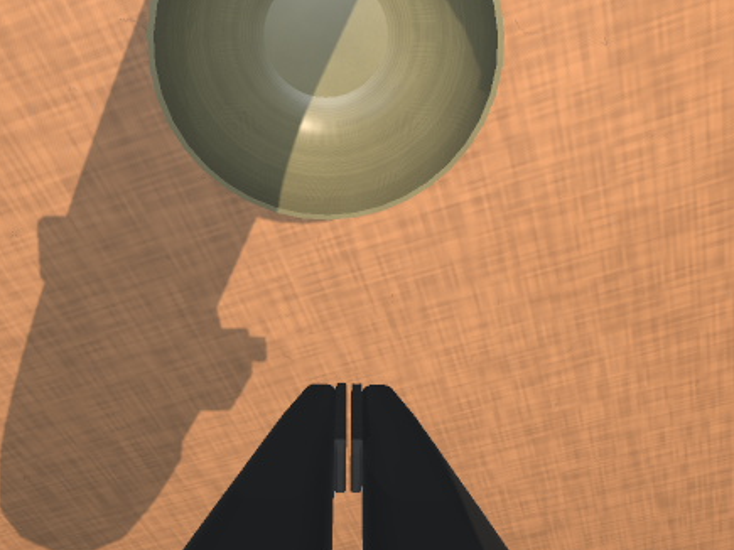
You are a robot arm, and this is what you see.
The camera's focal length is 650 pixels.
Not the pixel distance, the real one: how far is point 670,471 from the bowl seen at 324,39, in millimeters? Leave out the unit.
465
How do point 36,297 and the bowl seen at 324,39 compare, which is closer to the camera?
bowl seen at 324,39
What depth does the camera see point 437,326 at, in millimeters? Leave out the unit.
468
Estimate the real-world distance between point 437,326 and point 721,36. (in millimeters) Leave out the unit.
246
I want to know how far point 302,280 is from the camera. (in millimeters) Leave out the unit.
439
